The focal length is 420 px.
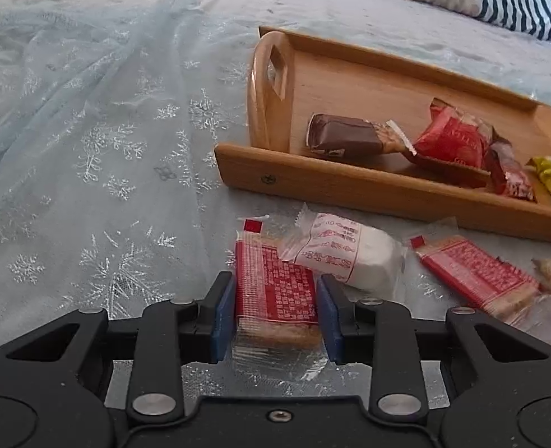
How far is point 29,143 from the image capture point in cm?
21.9

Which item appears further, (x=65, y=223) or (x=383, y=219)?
(x=383, y=219)

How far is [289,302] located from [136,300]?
0.06 meters

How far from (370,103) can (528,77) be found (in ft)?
1.14

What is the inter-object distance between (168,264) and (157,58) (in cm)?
22.4

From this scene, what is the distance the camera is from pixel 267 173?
0.744ft

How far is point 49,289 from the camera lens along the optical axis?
0.519 ft

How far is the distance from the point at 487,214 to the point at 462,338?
0.18 meters

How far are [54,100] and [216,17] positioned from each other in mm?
298

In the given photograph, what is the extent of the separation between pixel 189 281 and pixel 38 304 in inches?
2.63

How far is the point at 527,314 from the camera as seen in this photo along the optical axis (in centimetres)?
17.4

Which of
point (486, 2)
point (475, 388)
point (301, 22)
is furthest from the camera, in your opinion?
point (486, 2)

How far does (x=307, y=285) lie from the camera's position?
0.16 m

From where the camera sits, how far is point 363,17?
2.177ft

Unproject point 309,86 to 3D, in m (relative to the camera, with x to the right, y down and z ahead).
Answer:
(0.030, -0.119, 0.350)

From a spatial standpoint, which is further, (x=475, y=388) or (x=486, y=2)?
(x=486, y=2)

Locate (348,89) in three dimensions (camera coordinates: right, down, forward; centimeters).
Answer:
(6.6, -12.0, 35.9)

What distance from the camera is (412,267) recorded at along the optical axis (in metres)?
0.21

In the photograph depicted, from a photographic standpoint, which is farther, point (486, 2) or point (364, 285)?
point (486, 2)

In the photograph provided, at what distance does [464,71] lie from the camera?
0.49 m

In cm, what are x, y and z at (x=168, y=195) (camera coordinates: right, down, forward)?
(-5.6, -1.4, 21.5)

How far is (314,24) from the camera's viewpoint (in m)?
0.53

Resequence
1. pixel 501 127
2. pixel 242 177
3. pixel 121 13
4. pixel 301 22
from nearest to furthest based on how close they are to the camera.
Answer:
pixel 242 177 < pixel 501 127 < pixel 121 13 < pixel 301 22
